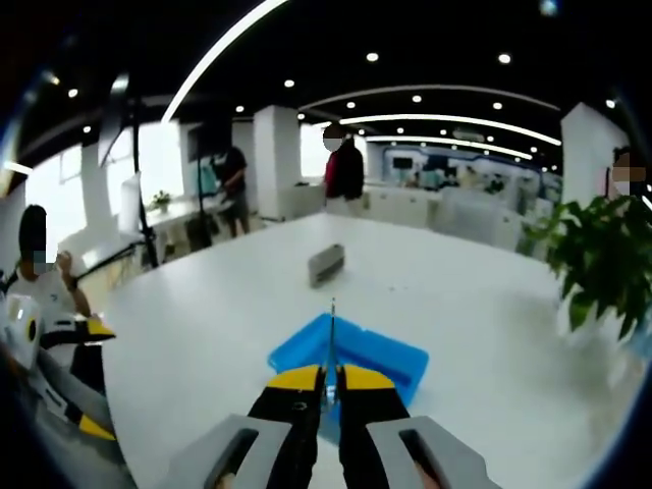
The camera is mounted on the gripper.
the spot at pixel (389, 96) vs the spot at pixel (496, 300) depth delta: 275.5 centimeters.
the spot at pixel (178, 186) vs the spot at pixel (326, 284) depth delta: 288.5 centimeters.
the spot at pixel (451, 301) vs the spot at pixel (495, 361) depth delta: 17.1 centimeters.
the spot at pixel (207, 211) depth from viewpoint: 187.8 centimeters.
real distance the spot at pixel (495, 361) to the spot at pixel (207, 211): 230.1 centimeters.
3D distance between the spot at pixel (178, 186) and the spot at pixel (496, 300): 479.8 centimeters.
